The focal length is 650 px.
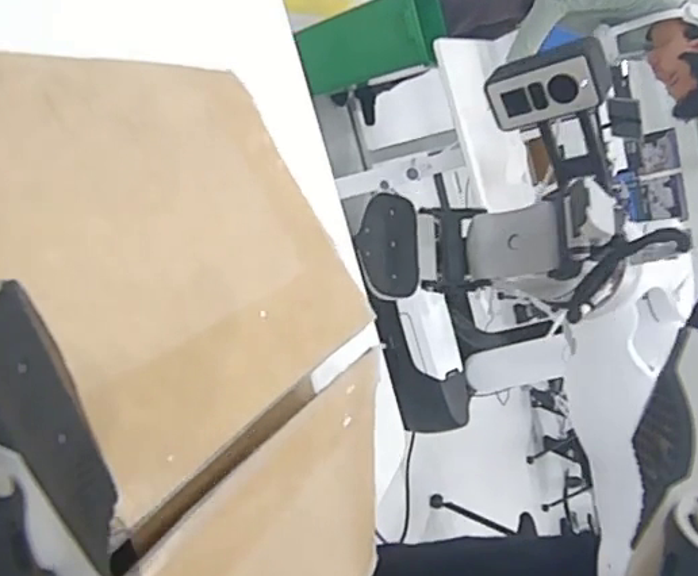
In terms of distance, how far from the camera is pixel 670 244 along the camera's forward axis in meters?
0.362

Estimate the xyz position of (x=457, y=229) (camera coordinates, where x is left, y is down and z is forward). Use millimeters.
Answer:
(-63, -34, 370)

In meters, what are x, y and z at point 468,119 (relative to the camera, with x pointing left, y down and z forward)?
(-0.306, -0.430, 1.653)

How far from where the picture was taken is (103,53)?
423mm

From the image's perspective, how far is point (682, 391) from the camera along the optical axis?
0.107 metres

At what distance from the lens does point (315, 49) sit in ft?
6.667

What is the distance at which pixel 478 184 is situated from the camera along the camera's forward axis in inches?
65.69

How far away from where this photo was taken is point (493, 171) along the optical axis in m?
1.760

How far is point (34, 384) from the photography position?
88mm

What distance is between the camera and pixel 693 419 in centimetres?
10.0

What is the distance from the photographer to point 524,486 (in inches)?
161.75

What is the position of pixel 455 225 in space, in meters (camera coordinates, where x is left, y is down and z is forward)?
(-0.061, -0.036, 0.370)
